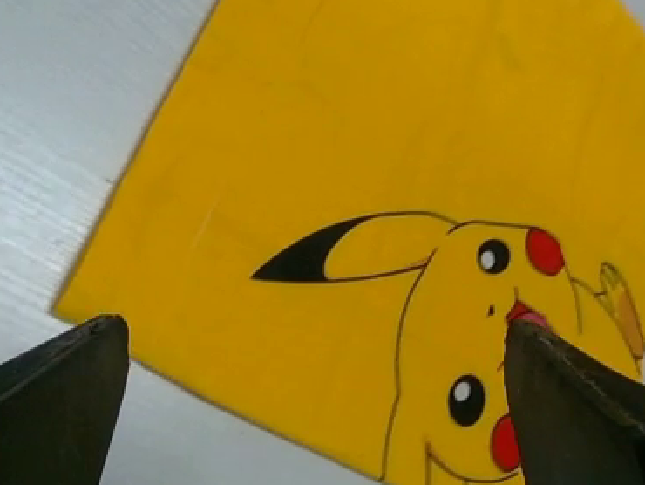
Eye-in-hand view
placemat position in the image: x=455, y=180
